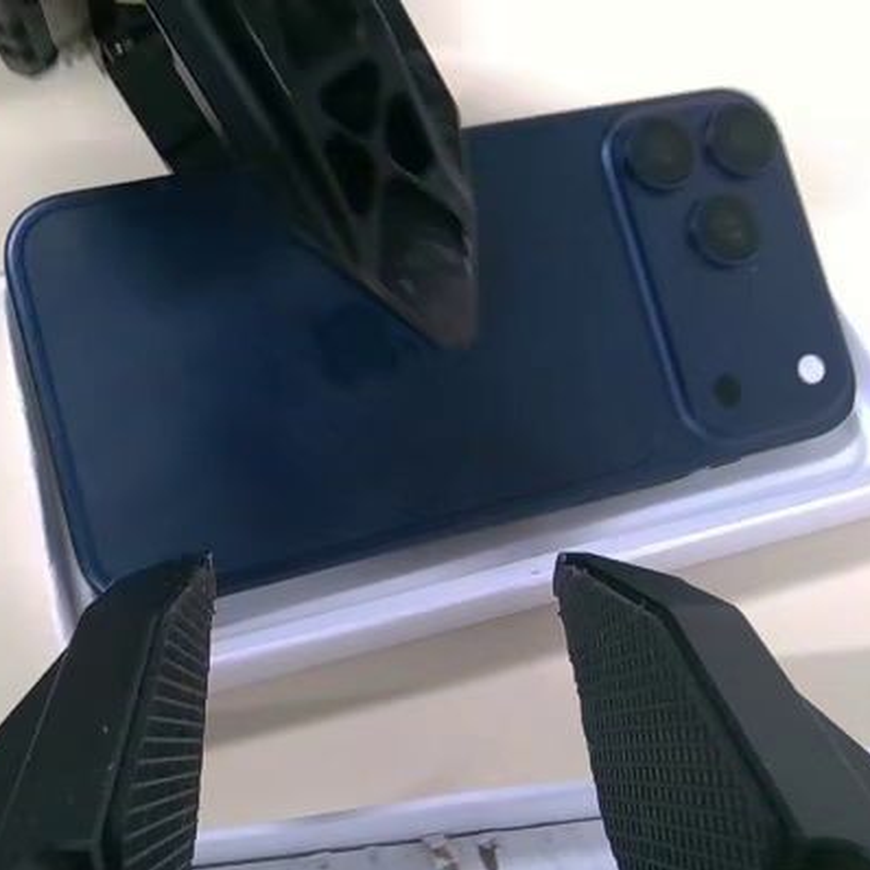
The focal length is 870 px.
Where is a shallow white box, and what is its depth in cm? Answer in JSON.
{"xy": [392, 600], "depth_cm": 15.3}
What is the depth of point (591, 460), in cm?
15.7
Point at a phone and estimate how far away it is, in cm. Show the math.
Location: (654, 263)
Endpoints: (43, 420), (808, 226)
Size in the image = √((808 - 43)² + (420 - 226)²) = 789 px
Actual size ≈ 15.4 cm
Distance from the camera = focal length · actual size / size in the image = 870 · 15.4 / 789 = 17.0 cm
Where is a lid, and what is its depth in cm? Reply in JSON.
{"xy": [324, 97], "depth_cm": 10.7}
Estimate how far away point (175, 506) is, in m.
0.146
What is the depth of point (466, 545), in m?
0.156
